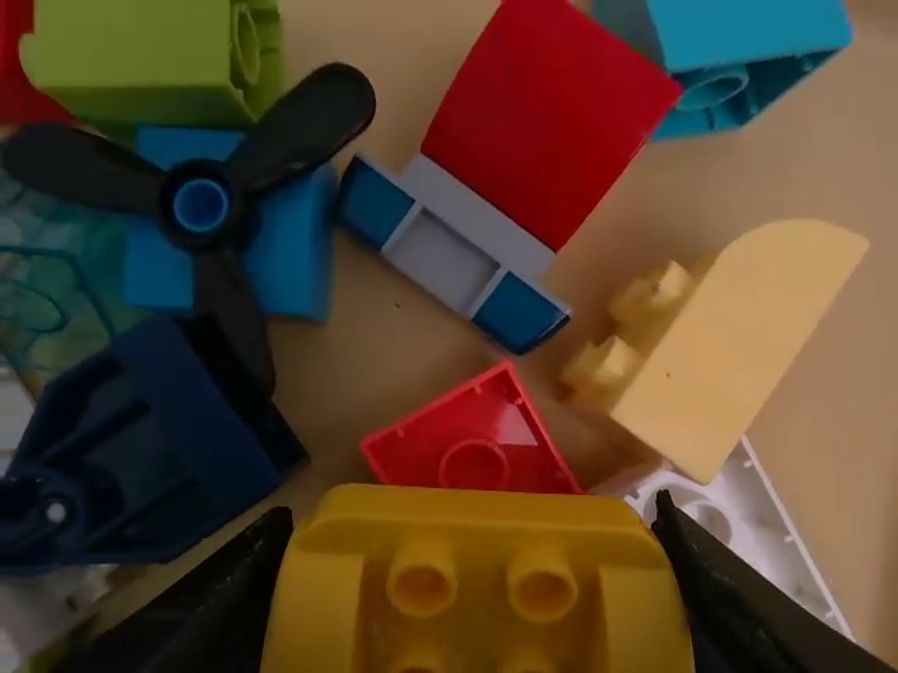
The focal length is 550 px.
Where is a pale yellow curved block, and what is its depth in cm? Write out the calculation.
Pixel: (742, 344)
Opposite edges: (631, 433), (778, 220)
Span in the image = sqrt((778 - 631)**2 + (433 - 220)**2) = 259 px
Real span ~ 4.2 cm
Depth = focal length * real span / span in the image = 550 * 4.2 / 259 = 8.9 cm
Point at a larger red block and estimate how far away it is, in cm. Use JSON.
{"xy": [554, 105], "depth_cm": 9.2}
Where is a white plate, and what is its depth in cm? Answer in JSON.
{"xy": [765, 540], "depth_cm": 11.0}
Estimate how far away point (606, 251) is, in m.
0.119
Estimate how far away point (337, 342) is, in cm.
11.6
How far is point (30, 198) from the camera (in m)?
0.094
